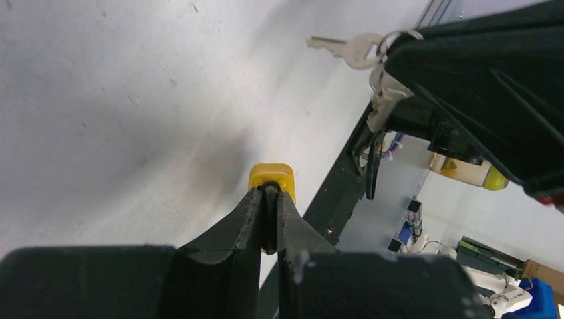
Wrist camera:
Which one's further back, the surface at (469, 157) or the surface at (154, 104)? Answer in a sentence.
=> My answer is the surface at (469, 157).
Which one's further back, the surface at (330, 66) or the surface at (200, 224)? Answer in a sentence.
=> My answer is the surface at (330, 66).
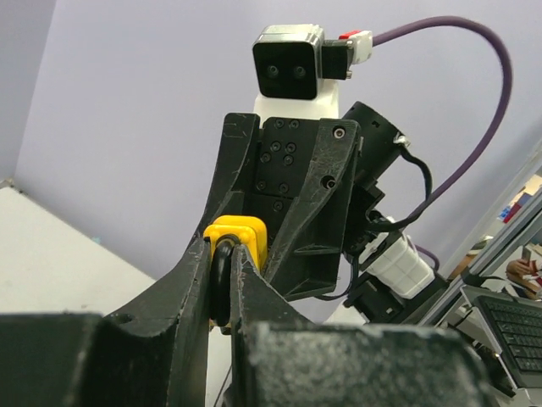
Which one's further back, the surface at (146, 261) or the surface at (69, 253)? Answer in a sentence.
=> My answer is the surface at (146, 261).
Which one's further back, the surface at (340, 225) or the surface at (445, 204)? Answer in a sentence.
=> My answer is the surface at (445, 204).
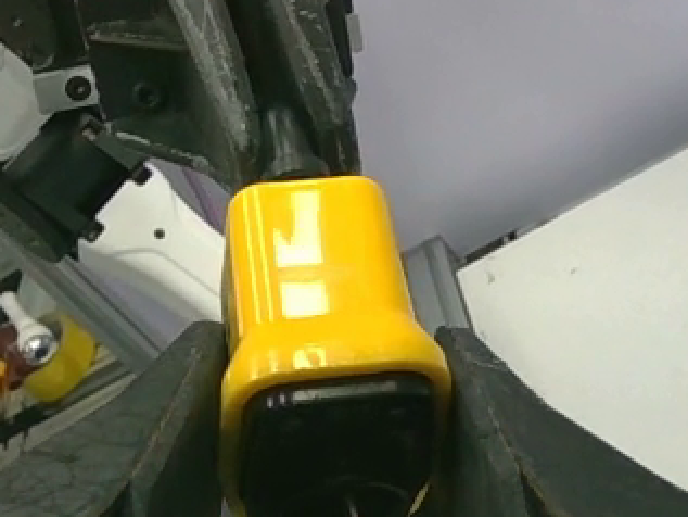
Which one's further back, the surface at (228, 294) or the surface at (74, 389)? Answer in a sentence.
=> My answer is the surface at (74, 389).
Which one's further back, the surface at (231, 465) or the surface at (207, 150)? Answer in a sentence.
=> My answer is the surface at (207, 150).
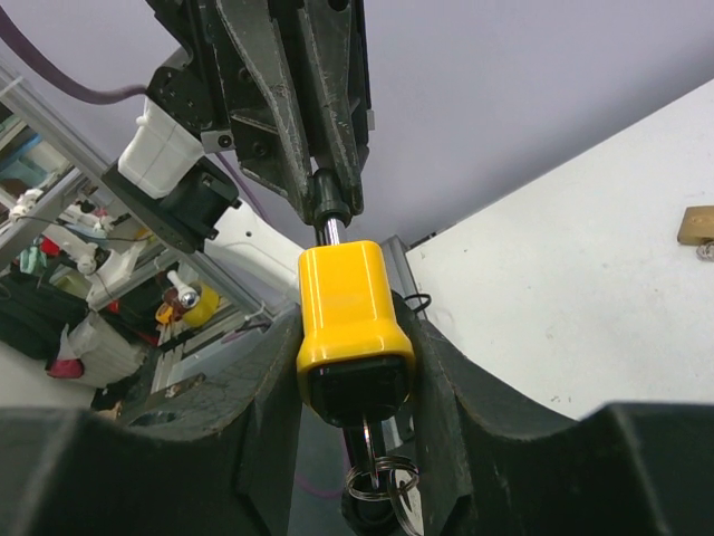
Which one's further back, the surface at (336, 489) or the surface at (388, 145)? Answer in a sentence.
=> My answer is the surface at (388, 145).
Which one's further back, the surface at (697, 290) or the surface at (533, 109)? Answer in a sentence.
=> My answer is the surface at (533, 109).
